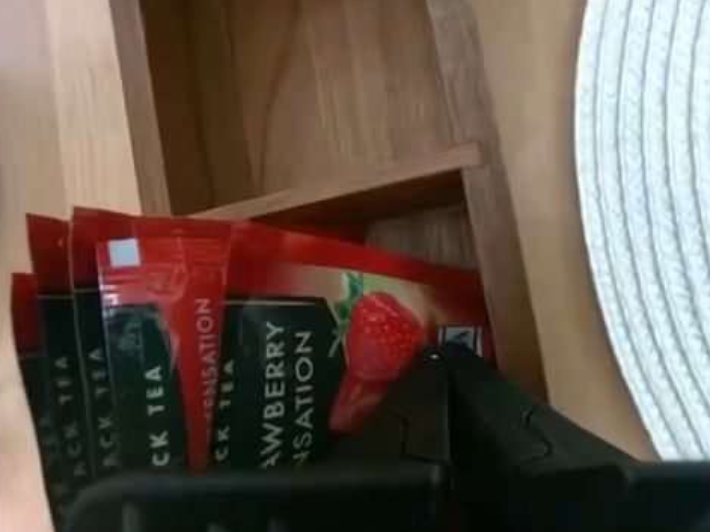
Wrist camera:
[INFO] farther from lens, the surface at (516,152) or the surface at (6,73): surface at (6,73)
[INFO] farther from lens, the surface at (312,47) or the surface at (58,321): surface at (312,47)
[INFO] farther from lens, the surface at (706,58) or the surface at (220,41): surface at (220,41)
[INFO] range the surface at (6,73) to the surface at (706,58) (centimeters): 22.9
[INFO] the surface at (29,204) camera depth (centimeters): 18.7
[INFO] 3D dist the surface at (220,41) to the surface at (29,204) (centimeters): 9.5
